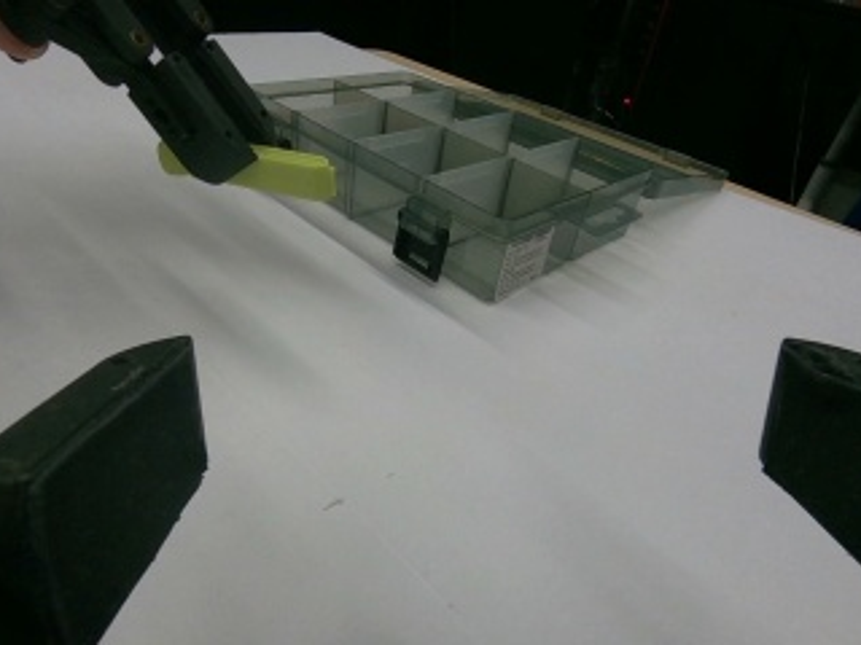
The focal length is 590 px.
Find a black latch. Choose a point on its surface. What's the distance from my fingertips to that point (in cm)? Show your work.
Where the fingertips would meet: pixel (478, 355), depth ≈ 11.2 cm
Black latch: pixel (423, 245), depth ≈ 25.6 cm
Forward = object depth − fingertip depth = 25.6 − 11.2 = 14.4 cm
Right of the fingertips ≈ -1.3 cm
Down from the fingertips ≈ -4.0 cm
Distance = √(forward² + right² + down²) = √(14.4² + (-1.3)² + (-4.0)²) = 15.0 cm
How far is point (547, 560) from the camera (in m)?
0.16
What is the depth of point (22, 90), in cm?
39.0
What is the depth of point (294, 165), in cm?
19.5
